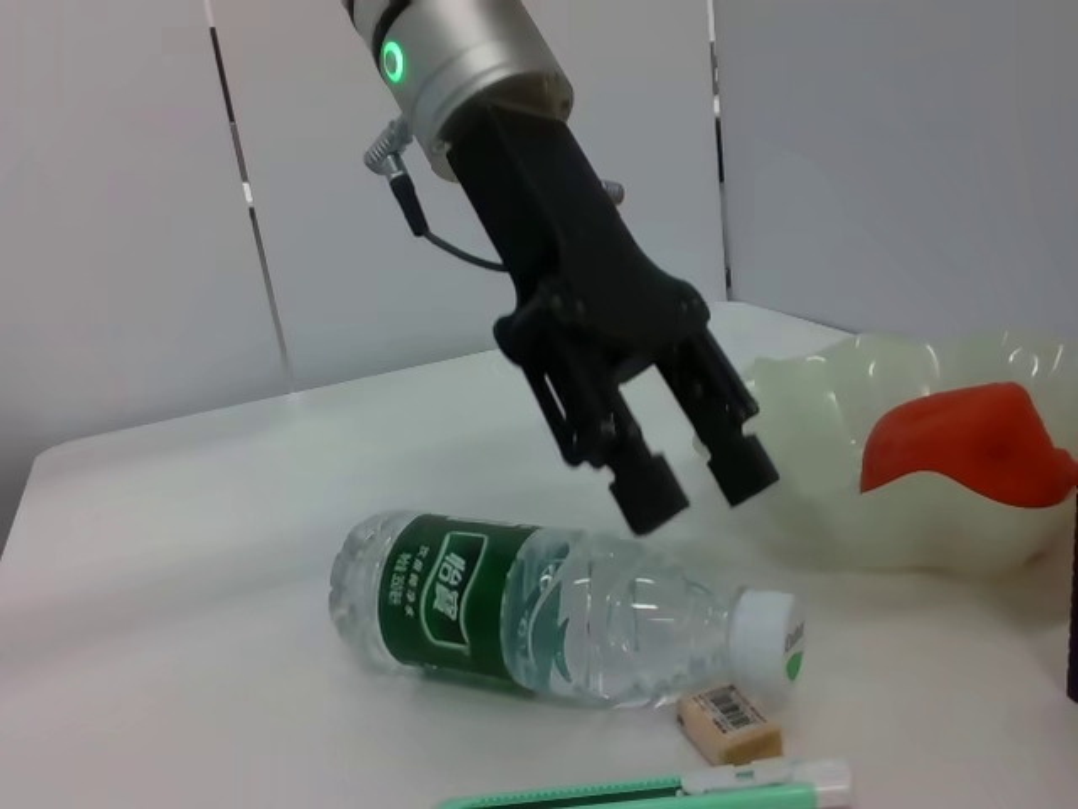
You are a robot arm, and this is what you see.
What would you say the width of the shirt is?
I can't see the shirt here.
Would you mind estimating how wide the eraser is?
Somewhere near 29 mm.
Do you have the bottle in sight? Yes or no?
yes
